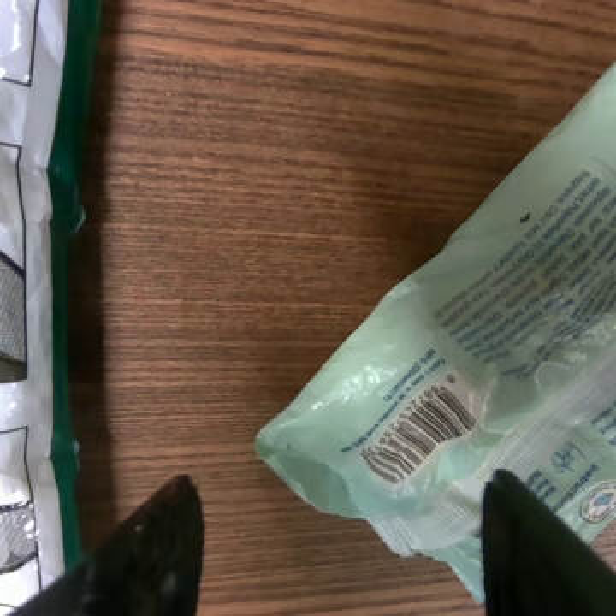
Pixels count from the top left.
Question: How far would my fingertips travel in a straight line to get to the pale green wipes pack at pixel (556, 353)?
Answer: 5.3 centimeters

Question: How far would my fingertips travel in a straight line to get to the barcode?
Answer: 2.8 centimeters

